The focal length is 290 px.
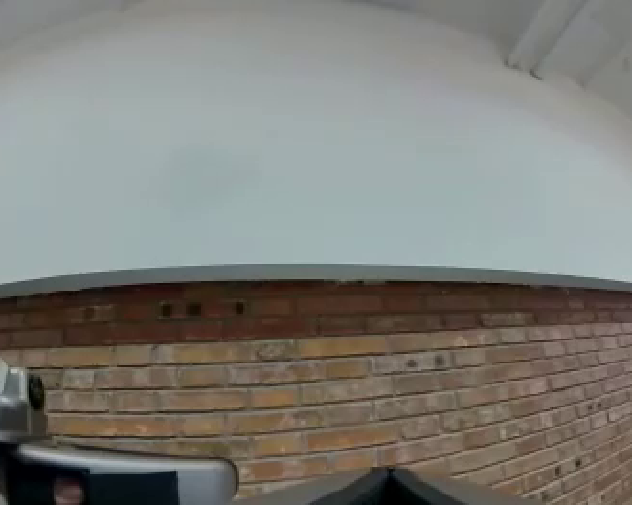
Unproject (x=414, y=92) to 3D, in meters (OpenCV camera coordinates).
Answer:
(0.350, -0.644, 1.075)

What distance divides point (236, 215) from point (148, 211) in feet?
0.767

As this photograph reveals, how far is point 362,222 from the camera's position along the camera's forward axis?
2.444ft

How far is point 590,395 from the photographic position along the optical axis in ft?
2.148

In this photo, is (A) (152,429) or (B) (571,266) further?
(B) (571,266)

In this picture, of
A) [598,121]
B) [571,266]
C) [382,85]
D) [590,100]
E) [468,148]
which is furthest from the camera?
[590,100]

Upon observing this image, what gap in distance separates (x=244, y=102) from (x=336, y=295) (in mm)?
694

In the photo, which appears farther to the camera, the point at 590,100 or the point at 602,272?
the point at 590,100

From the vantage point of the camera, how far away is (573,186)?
0.946 metres

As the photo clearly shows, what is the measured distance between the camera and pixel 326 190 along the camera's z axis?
2.591 feet

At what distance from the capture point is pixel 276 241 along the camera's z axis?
0.706m

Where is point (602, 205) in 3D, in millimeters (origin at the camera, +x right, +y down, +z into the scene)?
(1232, -299, 927)

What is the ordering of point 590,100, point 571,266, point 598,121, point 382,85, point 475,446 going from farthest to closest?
point 590,100, point 598,121, point 382,85, point 571,266, point 475,446

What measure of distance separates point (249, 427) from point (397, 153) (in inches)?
34.29

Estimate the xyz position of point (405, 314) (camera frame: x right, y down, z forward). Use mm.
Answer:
(249, 172, 779)

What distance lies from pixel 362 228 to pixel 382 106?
1.783ft

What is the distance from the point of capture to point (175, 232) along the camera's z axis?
71.4cm

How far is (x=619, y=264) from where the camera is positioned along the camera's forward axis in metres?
0.778

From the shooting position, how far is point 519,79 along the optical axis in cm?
135.2

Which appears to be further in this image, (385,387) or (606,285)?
(606,285)

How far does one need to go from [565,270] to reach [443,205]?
1.570 feet

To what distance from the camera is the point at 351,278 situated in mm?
760

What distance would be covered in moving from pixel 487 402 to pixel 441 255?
45.8cm
